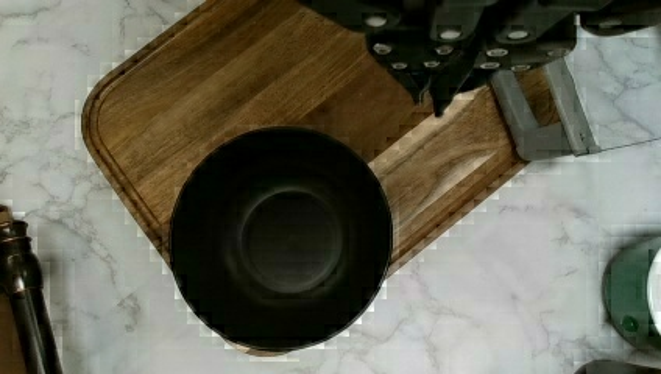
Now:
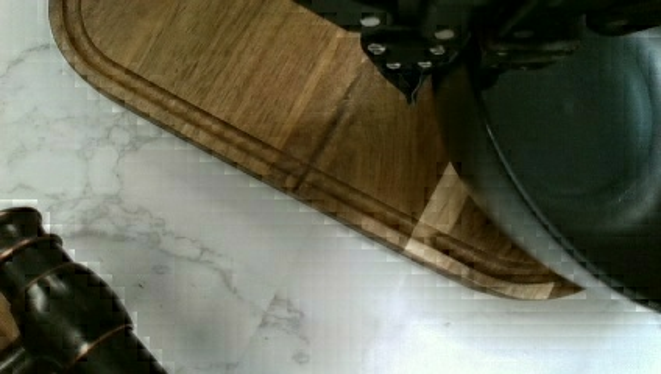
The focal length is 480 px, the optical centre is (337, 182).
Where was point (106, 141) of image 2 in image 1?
[88, 178]
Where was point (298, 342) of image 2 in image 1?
[131, 320]
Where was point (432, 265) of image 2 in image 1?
hidden
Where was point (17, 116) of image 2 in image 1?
[52, 146]
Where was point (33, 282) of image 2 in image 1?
[11, 255]
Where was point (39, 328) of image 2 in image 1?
[7, 273]
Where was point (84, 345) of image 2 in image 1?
[19, 288]
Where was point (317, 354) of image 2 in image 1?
[137, 330]
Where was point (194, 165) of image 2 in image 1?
[122, 210]
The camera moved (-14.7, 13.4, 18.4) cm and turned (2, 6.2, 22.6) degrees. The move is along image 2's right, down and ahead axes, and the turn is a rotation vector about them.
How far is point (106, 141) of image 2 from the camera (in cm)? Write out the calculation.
Match in image 1: (88, 178)
Lens distortion: small
Corrected for the turn = (88, 178) rotated by (-2, -6.2, -22.6) degrees = (41, 308)
Parallax in y = 308 - 141 = 167 px
Pixels from centre = 308 - 182 = 126 px
Depth = (focal length × move down - pixels from centre × move ahead) / parallax = (480 × 13.4 - 126 × 18.4) / 167 = (6432 - 2318.4) / 167 = 4113.6 / 167 = 24.6 cm
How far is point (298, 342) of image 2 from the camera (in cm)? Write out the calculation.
Match in image 1: (131, 320)
Lens distortion: small
Corrected for the turn = (131, 320) rotated by (-2, -6.2, -22.6) degrees = (143, 429)
Parallax in x = 143 - 298 = -155 px
Pixels from centre = 143 - 337 = -194 px
Depth = (focal length × move right - pixels from centre × move ahead) / parallax = (480 × (-14.7) - (-194) × 18.4) / (-155) = (-7056 - (-3569.6)) / (-155) = -3486.4 / (-155) = 22.5 cm
